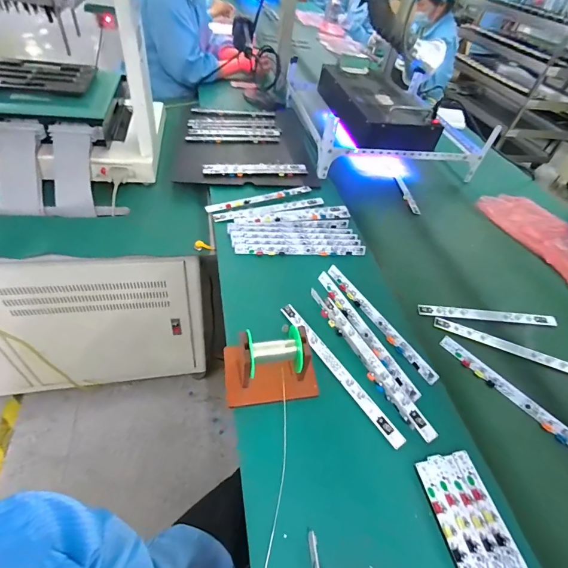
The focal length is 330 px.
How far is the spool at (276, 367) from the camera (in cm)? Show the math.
Edge pixels: (224, 373), (312, 362)
Physical size ≈ 13.1 cm
Size in the image = sqrt((312 - 224)^2 + (373 - 362)^2) = 89 px
Depth = focal length * physical size / size in the image = 330 * 13.1 / 89 = 48.6 cm
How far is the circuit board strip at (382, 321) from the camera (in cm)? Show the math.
Edge pixels: (329, 269), (436, 382)
Physical size ≈ 29.5 cm
Size in the image = sqrt((436 - 329)^2 + (382 - 269)^2) = 156 px
Depth = focal length * physical size / size in the image = 330 * 29.5 / 156 = 62.4 cm
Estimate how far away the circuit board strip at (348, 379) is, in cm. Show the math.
Edge pixels: (284, 306), (401, 446)
Physical size ≈ 30.2 cm
Size in the image = sqrt((401 - 284)^2 + (446 - 306)^2) = 182 px
Depth = focal length * physical size / size in the image = 330 * 30.2 / 182 = 54.8 cm
